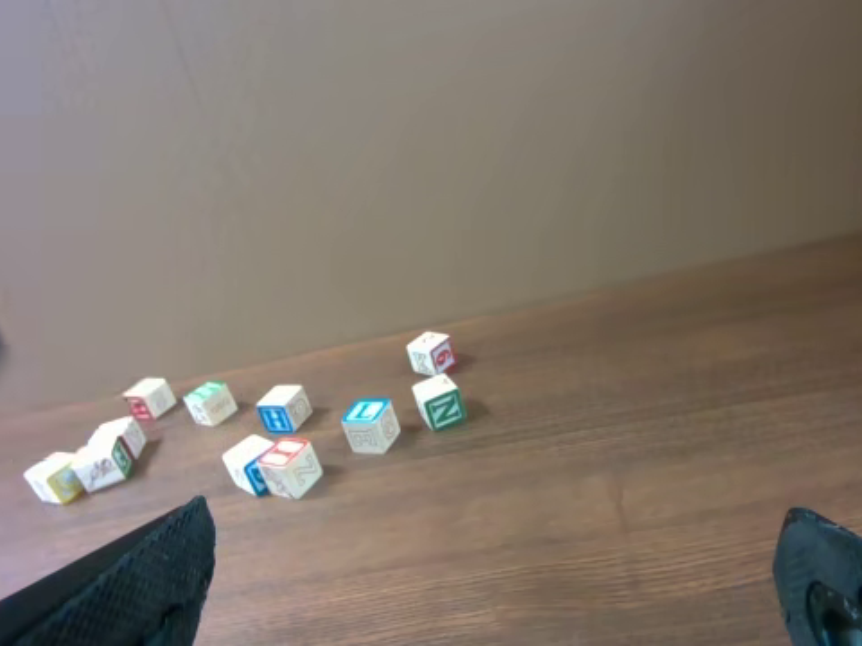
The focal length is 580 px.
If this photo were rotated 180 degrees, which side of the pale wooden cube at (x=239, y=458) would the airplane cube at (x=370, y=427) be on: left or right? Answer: Left
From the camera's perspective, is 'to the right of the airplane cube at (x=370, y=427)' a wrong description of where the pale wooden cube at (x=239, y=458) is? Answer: Yes
